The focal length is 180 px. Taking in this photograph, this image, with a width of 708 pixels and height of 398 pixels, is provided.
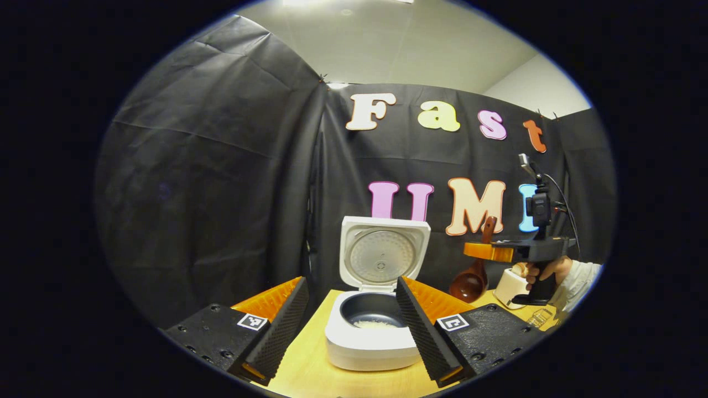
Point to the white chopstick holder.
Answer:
[510,287]

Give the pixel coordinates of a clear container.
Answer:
[539,318]

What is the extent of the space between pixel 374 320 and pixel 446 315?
0.490 m

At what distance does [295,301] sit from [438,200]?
0.776 meters

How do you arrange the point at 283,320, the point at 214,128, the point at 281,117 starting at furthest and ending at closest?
the point at 281,117, the point at 214,128, the point at 283,320

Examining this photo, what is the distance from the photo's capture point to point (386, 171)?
0.836 m

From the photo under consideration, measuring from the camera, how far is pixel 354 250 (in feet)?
1.493

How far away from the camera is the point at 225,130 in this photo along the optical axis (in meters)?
0.363

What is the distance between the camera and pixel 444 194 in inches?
28.97

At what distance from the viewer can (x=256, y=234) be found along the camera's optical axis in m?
0.531

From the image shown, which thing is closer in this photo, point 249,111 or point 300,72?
point 249,111

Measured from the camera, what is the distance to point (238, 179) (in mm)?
448

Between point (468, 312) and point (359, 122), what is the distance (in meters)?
1.040

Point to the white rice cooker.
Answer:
(371, 348)

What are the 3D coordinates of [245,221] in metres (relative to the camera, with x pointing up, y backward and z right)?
(-0.072, -0.483, -0.338)

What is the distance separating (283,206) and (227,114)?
464 millimetres

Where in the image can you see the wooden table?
(307, 368)

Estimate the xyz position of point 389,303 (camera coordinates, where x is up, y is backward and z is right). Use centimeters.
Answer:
(-34.8, -43.8, 11.1)

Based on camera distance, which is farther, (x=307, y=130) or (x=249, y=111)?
(x=307, y=130)

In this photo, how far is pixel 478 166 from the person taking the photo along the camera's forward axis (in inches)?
27.47

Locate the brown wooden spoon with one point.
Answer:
(469, 283)

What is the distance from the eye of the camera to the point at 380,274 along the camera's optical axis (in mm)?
465
